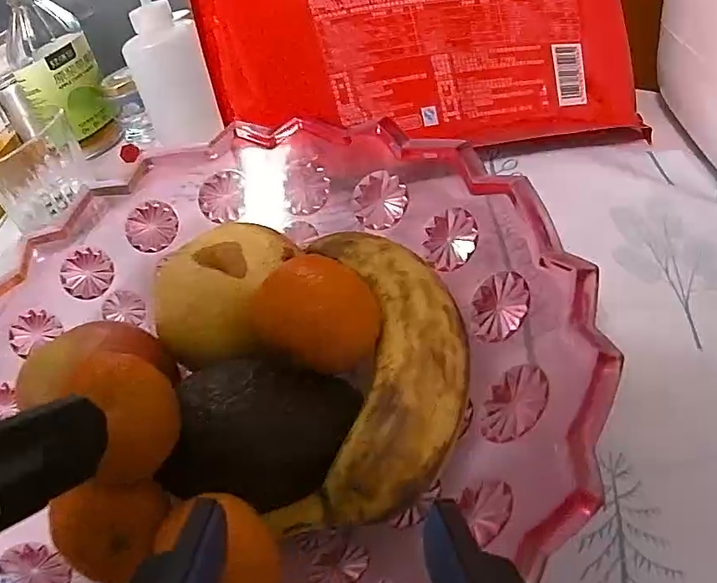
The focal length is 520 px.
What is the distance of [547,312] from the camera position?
17.3cm

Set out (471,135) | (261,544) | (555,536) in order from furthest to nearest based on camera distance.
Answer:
1. (471,135)
2. (261,544)
3. (555,536)

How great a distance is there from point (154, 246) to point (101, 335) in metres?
0.10

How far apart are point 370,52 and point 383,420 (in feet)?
0.69

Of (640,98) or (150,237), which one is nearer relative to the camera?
(150,237)

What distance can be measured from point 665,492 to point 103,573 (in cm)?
21.9

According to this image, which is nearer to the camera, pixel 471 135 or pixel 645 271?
pixel 645 271

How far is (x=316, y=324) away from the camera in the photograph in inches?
6.65

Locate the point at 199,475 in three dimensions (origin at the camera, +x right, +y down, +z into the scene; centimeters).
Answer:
(-5.4, 6.1, 15.8)

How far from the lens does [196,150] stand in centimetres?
26.6

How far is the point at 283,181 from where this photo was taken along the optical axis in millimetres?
265

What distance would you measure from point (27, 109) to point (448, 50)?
0.39 meters

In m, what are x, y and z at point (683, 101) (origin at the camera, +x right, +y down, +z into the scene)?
(0.253, -0.159, 0.323)

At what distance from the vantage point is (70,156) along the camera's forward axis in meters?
0.33

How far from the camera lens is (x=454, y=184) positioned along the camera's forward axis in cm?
22.3

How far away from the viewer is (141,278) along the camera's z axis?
0.839 ft

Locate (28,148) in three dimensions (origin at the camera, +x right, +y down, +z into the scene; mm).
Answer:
(-226, -111, 296)

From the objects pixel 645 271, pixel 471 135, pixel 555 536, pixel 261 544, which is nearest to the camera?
pixel 555 536

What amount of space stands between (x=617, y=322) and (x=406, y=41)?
0.19 meters

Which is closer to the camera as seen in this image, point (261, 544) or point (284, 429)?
point (261, 544)

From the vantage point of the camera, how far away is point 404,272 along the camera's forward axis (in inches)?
7.74

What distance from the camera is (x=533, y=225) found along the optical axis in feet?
0.62

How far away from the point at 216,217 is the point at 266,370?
0.12 metres
